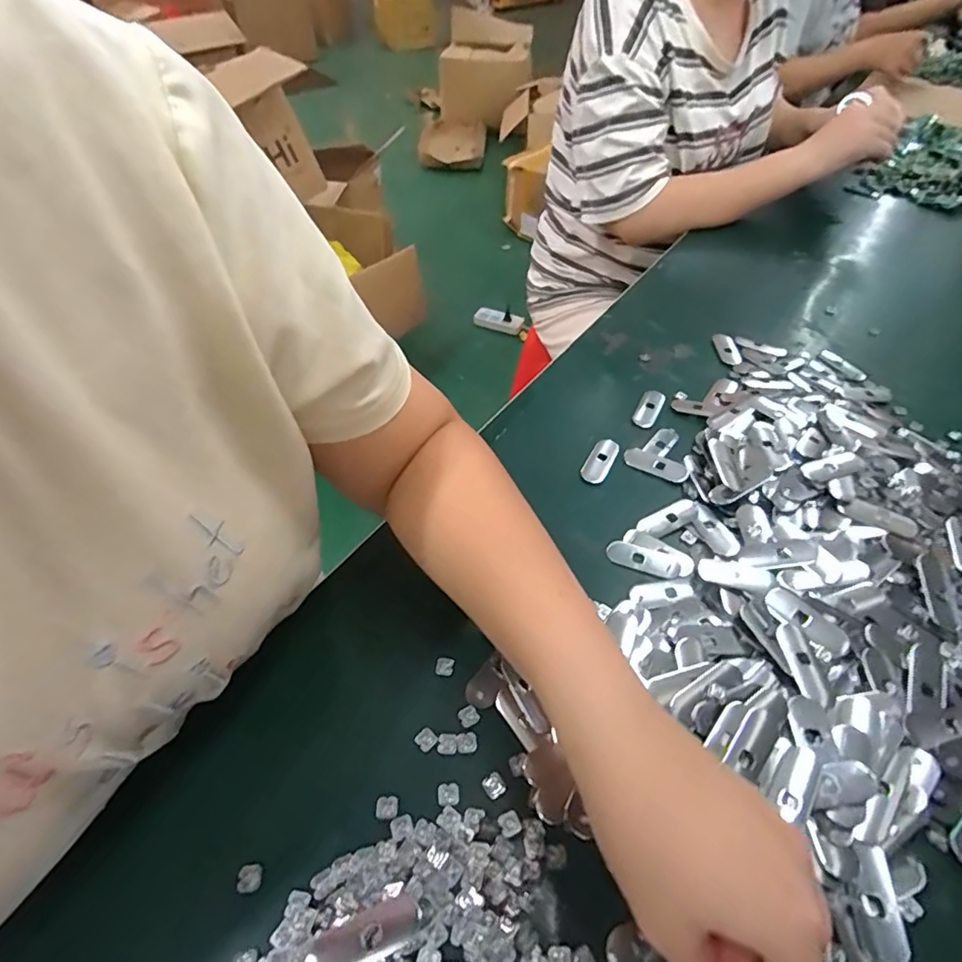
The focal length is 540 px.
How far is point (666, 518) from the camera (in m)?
0.40
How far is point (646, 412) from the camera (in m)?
0.49
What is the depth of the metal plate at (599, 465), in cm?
45.1
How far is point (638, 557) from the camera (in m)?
0.38
